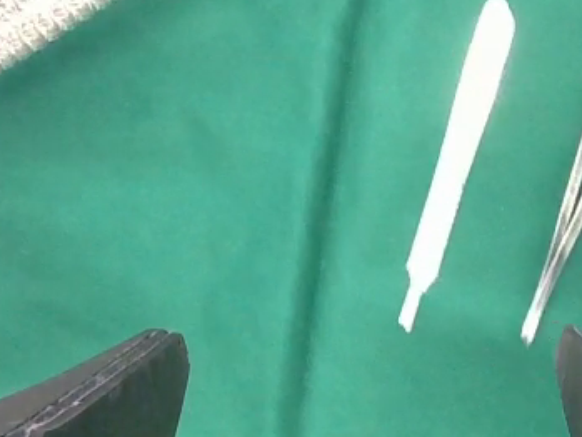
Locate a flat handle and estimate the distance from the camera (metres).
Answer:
[456,182], 0.242 metres

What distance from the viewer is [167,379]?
0.463 feet

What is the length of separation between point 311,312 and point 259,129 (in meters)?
0.079

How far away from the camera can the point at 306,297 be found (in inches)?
10.77

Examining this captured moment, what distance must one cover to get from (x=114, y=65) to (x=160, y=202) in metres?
0.065

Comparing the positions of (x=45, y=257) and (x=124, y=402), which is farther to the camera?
(x=45, y=257)

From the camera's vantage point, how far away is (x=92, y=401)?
10.5cm

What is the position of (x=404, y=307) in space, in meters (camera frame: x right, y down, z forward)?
(0.045, 0.035, 0.255)

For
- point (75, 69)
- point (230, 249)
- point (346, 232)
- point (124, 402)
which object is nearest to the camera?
point (124, 402)

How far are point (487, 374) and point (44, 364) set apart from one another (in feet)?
0.737

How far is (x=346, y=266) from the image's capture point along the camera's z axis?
0.265 m

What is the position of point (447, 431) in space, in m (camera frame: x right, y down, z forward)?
(0.062, 0.084, 0.249)

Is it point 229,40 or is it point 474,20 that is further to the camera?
point 229,40

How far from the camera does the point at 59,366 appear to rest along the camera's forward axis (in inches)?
13.37

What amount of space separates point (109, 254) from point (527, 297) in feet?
0.631

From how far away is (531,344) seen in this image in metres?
0.233

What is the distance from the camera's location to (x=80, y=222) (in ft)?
1.069

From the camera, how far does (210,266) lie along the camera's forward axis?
0.293 metres
